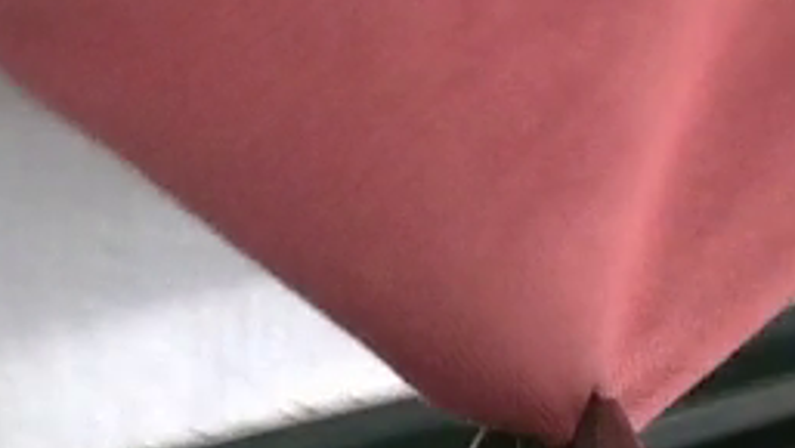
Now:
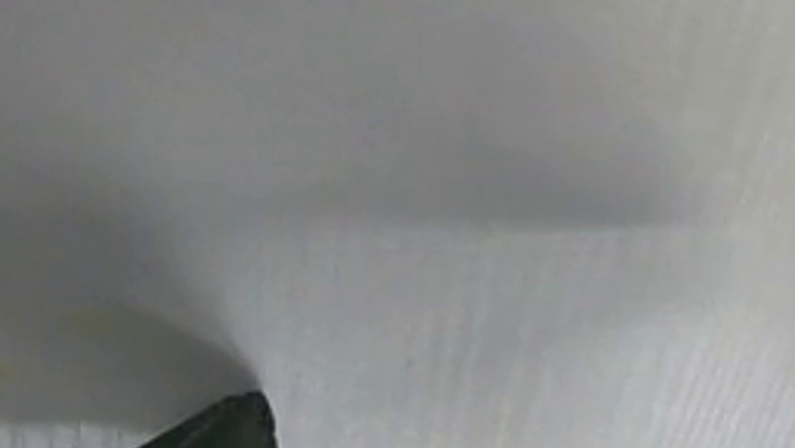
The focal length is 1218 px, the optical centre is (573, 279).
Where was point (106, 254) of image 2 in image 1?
out of view
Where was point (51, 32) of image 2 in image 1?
out of view
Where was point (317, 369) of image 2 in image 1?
out of view
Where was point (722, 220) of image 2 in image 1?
out of view
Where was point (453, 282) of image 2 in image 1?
out of view
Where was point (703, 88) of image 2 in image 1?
out of view
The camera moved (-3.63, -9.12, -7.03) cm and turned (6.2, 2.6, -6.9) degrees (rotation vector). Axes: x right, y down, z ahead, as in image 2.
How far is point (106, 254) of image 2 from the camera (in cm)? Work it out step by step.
Same point in image 1: out of view, so can't triangulate
Depth by eye: about 13.0 cm
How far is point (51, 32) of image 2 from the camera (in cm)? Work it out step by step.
Same point in image 1: out of view, so can't triangulate
Depth by eye: about 11.6 cm
